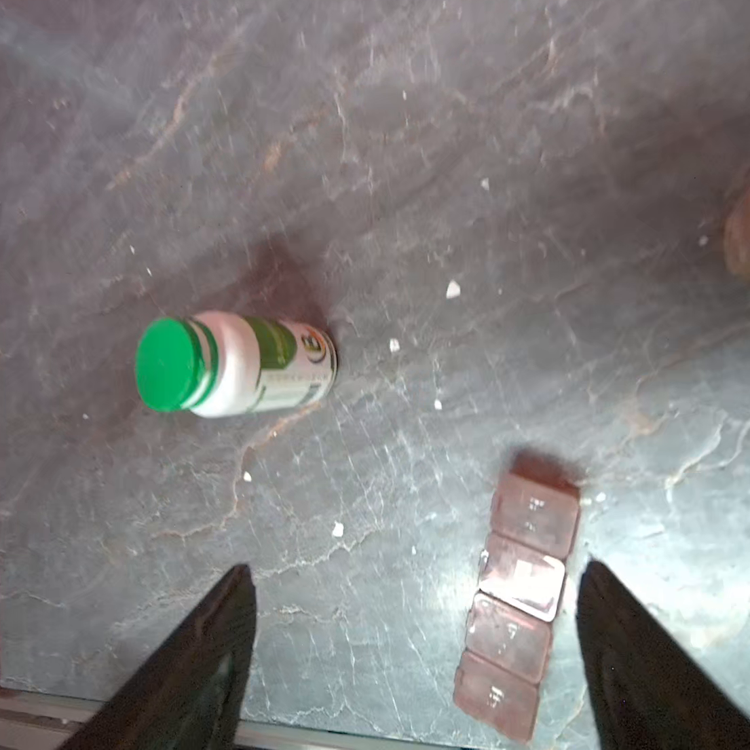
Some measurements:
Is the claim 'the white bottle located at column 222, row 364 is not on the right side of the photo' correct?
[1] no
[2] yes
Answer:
[2] yes
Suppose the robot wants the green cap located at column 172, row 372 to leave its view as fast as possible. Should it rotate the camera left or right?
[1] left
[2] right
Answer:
[2] right
